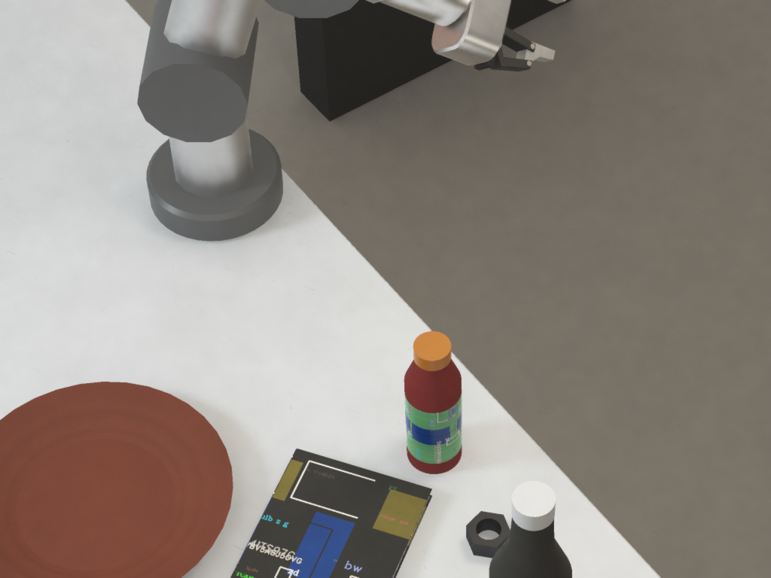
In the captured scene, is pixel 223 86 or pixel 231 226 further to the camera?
pixel 231 226

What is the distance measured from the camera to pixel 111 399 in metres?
1.738

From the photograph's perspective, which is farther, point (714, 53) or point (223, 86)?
point (714, 53)

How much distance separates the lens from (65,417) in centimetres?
173.2

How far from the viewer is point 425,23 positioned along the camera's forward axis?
2.948 metres

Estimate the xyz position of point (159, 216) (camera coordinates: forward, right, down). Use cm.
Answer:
(188.0, -20.8, -6.7)

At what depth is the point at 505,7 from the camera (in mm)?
1674

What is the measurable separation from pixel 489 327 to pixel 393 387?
0.959m

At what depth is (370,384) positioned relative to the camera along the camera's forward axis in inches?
69.29

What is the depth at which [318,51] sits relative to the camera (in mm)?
2878

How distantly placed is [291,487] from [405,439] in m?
0.109

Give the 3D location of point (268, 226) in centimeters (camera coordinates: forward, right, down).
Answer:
(188.4, -10.8, -5.8)

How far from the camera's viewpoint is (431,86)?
301.0cm

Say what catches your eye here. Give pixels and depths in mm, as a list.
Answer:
- bottle [433, 406]: 1626 mm

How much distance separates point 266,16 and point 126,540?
1.590 meters

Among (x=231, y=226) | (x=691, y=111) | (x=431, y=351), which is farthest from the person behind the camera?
(x=691, y=111)

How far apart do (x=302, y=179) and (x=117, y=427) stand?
1202 millimetres

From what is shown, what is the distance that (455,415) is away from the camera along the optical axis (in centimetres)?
164.9
